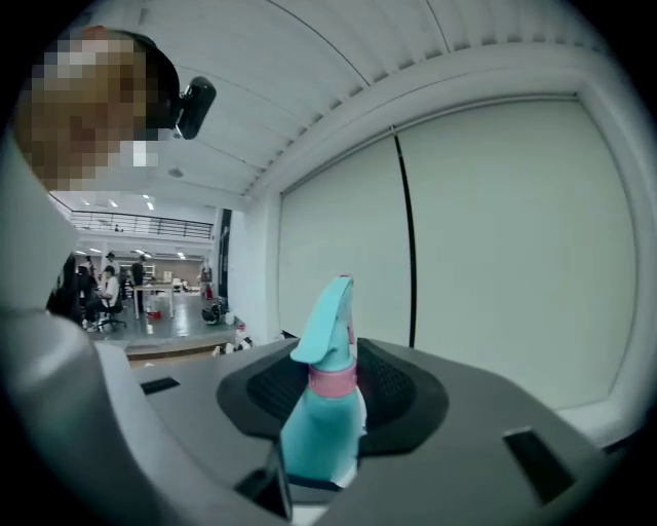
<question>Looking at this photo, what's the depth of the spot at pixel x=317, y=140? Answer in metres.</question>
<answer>1.30</answer>
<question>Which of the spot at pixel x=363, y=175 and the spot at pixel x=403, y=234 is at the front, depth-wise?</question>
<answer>spot at pixel x=403, y=234</answer>
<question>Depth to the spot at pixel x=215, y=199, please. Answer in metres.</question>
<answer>2.42</answer>
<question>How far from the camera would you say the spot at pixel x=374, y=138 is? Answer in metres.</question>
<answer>1.16</answer>
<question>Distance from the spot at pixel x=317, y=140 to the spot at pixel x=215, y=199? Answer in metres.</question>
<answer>2.38</answer>
